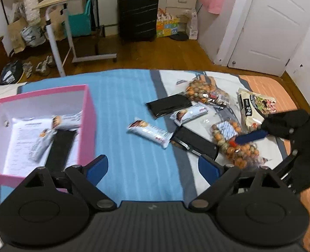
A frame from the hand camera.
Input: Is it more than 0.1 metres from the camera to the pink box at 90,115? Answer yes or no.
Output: yes
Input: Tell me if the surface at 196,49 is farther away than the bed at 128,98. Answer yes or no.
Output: yes
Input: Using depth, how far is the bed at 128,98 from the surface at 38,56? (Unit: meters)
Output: about 1.436 metres
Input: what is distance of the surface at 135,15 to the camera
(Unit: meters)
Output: about 1.171 metres
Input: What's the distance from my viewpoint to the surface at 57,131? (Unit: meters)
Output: about 0.348 metres
